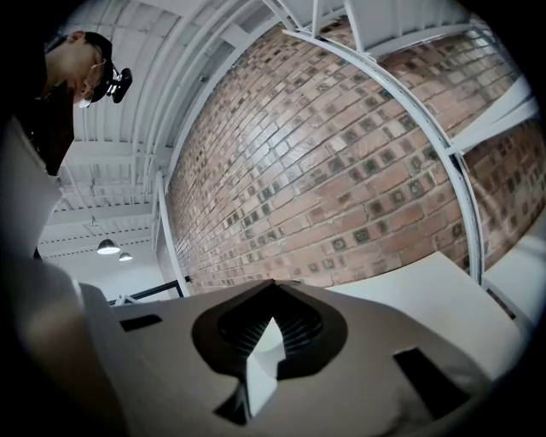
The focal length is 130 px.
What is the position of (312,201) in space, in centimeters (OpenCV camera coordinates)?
(14.2, -5.7, 45.6)

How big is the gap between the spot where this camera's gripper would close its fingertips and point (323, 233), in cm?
38.4

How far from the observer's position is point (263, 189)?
58.4 centimetres

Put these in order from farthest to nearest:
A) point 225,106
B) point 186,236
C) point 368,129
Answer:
1. point 186,236
2. point 225,106
3. point 368,129

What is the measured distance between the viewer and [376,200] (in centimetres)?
33.2

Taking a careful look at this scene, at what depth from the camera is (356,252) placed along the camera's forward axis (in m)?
0.380

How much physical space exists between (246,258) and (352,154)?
688 mm

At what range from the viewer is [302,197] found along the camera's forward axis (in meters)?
0.477

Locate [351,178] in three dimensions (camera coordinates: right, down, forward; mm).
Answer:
(249, -123, 371)

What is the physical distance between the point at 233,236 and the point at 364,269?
678 millimetres

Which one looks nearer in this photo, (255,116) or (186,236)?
(255,116)

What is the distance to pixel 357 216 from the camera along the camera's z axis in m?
0.371

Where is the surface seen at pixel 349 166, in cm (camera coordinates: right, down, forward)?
(24.5, -16.2, 36.8)

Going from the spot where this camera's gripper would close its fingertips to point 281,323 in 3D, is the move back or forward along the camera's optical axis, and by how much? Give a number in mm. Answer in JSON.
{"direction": "back", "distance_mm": 18}

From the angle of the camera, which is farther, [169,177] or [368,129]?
[169,177]

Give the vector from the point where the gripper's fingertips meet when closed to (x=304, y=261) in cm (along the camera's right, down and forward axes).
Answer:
(13.3, 12.8, 38.9)

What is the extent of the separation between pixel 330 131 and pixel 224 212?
2.301ft

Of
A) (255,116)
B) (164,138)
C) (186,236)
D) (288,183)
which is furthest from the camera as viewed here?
(164,138)

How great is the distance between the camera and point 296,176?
48.3 cm

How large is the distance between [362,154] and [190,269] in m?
1.911

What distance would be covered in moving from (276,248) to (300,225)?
0.534 ft

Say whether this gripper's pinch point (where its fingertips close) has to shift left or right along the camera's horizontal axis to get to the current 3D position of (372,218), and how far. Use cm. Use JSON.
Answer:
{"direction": "right", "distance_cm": 31.4}

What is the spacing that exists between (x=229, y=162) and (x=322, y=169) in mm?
550

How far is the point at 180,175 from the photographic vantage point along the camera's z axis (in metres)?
1.286

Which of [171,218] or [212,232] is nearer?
[212,232]

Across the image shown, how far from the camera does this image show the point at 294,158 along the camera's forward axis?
47.7cm

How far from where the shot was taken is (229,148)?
0.704 m
